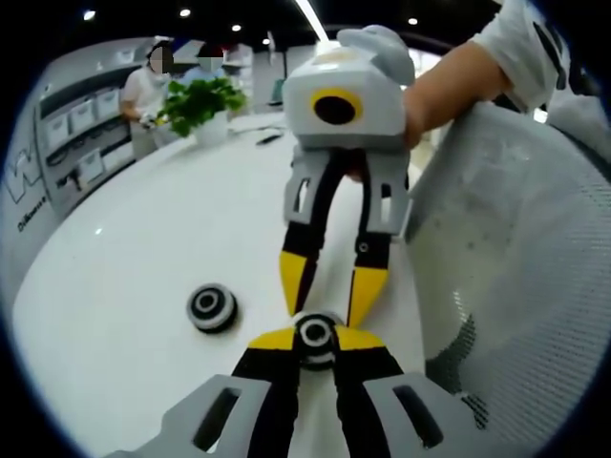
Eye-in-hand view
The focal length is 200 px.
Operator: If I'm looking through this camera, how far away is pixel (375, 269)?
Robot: I'd say 4.8 in.
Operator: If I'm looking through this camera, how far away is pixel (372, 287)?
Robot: I'd say 4.8 in.
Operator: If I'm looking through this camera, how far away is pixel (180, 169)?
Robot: I'd say 18.6 in.
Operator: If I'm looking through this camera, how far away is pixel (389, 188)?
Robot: I'd say 4.9 in.
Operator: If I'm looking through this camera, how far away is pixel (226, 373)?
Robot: I'd say 4.3 in.
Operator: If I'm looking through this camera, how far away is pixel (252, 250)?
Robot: I'd say 8.2 in.
